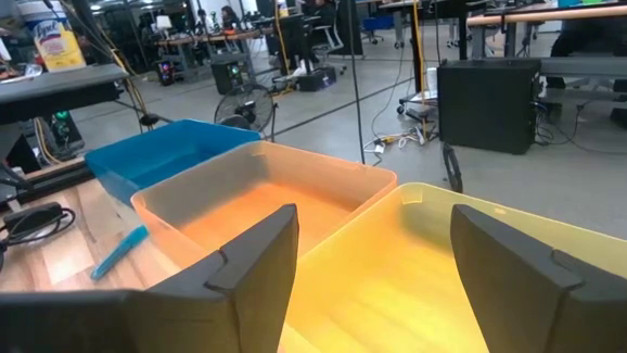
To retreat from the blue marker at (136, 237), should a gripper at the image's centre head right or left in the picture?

Right

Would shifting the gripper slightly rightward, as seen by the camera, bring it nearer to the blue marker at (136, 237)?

No

